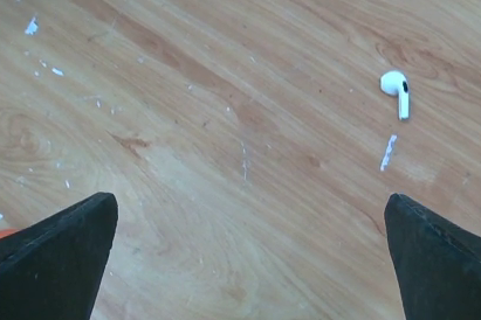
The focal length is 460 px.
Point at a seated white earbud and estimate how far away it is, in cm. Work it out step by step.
Pixel: (393, 82)
Edge pixels: (387, 72), (409, 108)
Size in the image = sqrt((409 - 387)^2 + (108 - 72)^2) = 42 px
Real size: about 2.8 cm
Depth = focal length * real size / size in the image = 460 * 2.8 / 42 = 30.7 cm
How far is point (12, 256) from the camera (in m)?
0.092
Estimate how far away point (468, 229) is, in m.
0.268
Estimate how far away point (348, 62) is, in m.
0.308
